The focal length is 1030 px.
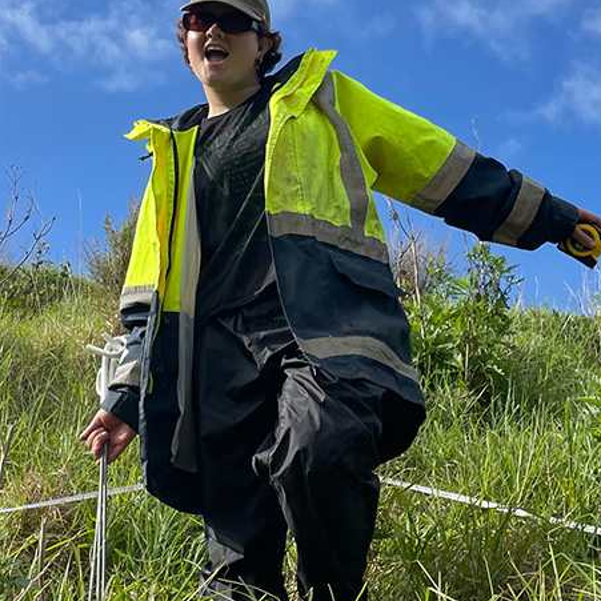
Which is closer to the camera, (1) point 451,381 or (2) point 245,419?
(2) point 245,419

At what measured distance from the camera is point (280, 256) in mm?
3516

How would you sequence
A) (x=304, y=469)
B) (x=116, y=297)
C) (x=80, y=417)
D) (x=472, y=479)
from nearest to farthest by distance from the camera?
(x=304, y=469)
(x=472, y=479)
(x=80, y=417)
(x=116, y=297)

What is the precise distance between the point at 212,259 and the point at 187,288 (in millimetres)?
181

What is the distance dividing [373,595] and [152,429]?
41.8 inches

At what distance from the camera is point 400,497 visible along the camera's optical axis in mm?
4427

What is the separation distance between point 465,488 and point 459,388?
1.40 m

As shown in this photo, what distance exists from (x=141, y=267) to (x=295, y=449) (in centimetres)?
109

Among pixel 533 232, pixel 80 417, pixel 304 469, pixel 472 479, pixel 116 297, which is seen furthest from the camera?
pixel 116 297

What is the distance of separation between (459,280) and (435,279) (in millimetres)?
963

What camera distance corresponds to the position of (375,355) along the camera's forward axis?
11.3 ft

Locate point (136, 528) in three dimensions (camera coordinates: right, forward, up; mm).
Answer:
(-704, 4363, -979)

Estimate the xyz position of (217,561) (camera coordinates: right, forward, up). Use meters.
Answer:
(-0.31, 3.79, -0.97)

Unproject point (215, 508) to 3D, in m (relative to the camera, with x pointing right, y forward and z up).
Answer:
(-0.32, 3.77, -0.77)

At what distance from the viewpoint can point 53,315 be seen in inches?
351

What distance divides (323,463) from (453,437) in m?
2.30

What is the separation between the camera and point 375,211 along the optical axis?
377cm

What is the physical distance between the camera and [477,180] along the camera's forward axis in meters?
3.85

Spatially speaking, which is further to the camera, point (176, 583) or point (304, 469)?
point (176, 583)

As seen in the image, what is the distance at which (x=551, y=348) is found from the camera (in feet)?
24.5

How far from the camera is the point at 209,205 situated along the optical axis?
3943mm

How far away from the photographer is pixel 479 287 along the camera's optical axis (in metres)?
7.06

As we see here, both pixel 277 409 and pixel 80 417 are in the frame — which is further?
pixel 80 417
